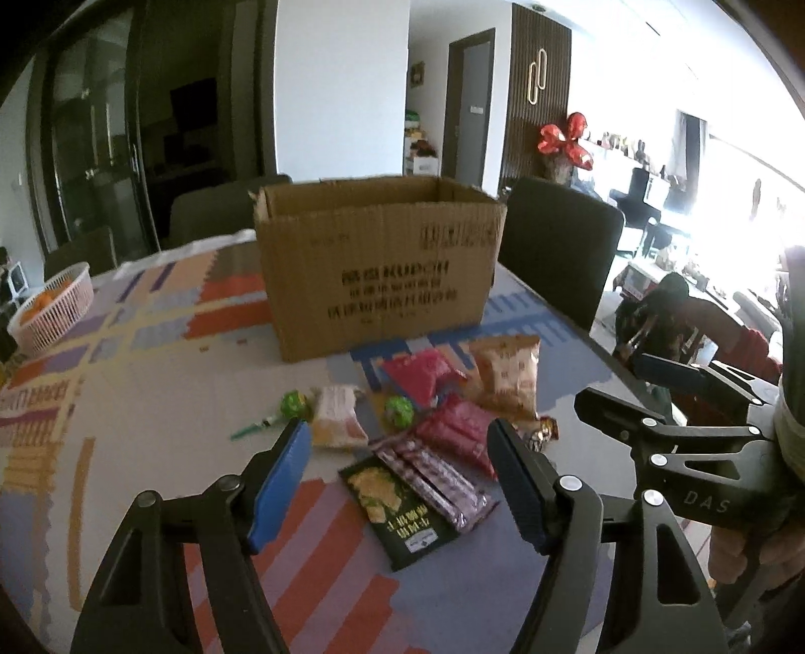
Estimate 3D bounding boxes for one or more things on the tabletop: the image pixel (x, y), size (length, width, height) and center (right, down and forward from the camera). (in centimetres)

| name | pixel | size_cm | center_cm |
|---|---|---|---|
| green lollipop | [399, 411] | [2.2, 1.9, 2.3] | [-0.3, 7.3, 24.3] |
| brown snack bag | [506, 365] | [6.5, 6.4, 5.0] | [8.9, 4.6, 26.2] |
| pink snack packet | [419, 376] | [5.9, 5.4, 3.2] | [1.9, 4.4, 27.5] |

